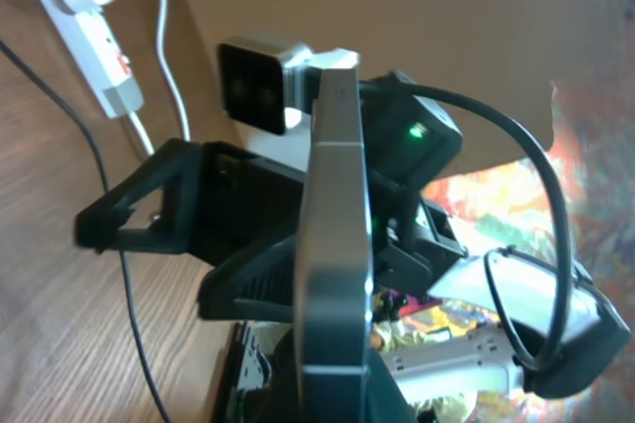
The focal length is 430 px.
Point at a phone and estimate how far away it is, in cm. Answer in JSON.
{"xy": [335, 234], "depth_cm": 5.9}
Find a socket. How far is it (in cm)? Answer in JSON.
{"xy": [97, 44], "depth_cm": 40.7}
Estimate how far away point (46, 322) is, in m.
0.304
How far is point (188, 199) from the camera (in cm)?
23.4
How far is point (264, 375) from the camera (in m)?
0.619
